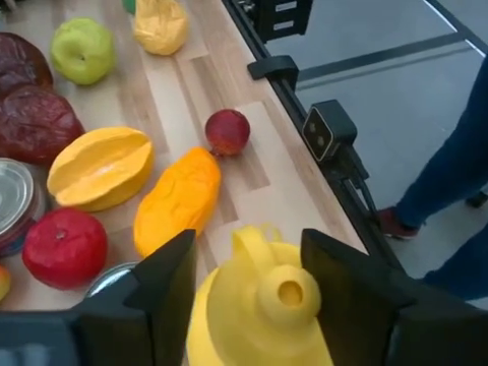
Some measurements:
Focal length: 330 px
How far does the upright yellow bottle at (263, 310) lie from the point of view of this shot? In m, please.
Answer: About 0.094 m.
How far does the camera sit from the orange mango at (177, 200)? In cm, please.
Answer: Roughly 27.9 cm.
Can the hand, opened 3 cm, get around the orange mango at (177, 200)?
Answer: no
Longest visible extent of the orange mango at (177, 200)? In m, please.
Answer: I'd put the orange mango at (177, 200) at 0.110 m.
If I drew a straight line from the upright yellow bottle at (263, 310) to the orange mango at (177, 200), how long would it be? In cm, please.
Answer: 19.3 cm or so.
